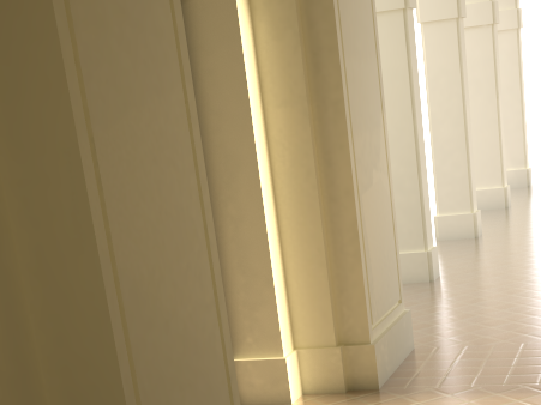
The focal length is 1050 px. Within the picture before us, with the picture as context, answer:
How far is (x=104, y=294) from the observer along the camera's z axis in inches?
204

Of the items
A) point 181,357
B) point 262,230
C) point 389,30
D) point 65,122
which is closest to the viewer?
point 65,122

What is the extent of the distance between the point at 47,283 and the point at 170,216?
917 mm

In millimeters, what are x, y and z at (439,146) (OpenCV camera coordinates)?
(2862, -921, 18191)

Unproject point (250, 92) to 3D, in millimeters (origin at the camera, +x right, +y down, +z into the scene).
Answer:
(-162, -889, 9214)

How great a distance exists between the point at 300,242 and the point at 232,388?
316 cm

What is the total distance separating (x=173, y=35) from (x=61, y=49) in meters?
1.23

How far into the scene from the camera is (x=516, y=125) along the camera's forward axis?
25240mm

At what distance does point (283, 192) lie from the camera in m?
9.51

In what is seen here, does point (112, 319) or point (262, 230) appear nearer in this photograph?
point (112, 319)

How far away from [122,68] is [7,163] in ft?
2.59

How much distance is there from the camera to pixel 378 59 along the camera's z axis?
10512mm

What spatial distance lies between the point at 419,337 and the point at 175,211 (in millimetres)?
5909

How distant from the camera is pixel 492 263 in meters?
15.4

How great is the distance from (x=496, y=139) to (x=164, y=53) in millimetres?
16369

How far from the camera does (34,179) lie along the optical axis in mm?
5234

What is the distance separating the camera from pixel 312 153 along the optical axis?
9.37 meters

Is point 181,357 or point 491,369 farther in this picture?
point 491,369

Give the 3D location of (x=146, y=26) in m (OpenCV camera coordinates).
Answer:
(-0.65, -0.90, 5.93)

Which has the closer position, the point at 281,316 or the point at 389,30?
the point at 281,316

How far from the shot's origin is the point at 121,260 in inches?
212

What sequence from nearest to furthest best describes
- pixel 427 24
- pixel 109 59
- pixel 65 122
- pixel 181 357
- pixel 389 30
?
1. pixel 65 122
2. pixel 109 59
3. pixel 181 357
4. pixel 389 30
5. pixel 427 24

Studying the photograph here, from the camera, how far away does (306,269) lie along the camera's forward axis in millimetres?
9523
